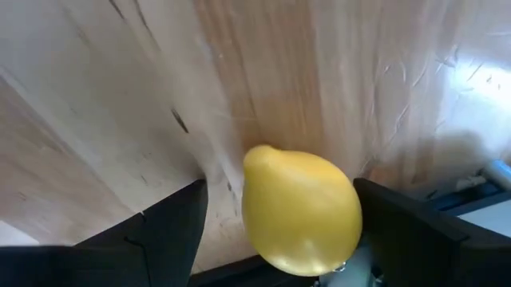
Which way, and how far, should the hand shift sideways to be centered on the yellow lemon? My estimate is 3 mm right.
